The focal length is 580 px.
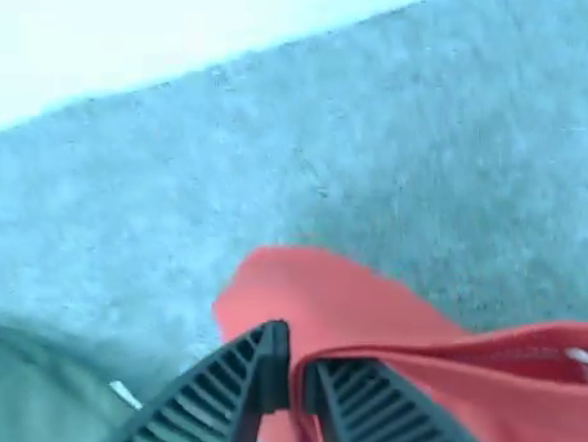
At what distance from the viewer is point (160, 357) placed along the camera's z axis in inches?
11.54

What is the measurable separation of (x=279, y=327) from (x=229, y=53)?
253 mm

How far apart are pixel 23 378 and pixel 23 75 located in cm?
17.7

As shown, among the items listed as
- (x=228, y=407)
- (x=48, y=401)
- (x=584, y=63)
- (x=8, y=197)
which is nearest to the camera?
(x=228, y=407)

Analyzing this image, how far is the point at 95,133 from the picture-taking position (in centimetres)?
34.5

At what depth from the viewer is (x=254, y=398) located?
0.109 m

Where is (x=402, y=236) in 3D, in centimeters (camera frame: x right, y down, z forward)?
(5.5, 0.8, 29.1)

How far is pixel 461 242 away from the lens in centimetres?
28.5

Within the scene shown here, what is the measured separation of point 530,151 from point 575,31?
0.076 meters

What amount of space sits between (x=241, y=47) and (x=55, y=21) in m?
0.098

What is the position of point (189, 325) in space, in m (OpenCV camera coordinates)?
(-0.053, 0.053, 0.296)

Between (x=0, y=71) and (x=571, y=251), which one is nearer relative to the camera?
(x=571, y=251)

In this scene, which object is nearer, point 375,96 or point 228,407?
point 228,407

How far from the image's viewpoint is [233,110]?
0.334m

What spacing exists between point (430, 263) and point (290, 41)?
155 millimetres

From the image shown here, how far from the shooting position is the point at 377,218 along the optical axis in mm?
297

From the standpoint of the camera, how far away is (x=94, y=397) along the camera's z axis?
25.9cm

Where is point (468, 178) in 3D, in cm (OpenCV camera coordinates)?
(9.0, -2.2, 29.5)

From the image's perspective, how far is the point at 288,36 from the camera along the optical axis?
0.344 meters

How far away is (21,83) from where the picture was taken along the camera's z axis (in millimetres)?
352

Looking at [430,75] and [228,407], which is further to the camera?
[430,75]

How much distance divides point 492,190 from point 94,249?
0.212 meters

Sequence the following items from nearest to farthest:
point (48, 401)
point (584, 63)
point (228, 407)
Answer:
point (228, 407)
point (48, 401)
point (584, 63)
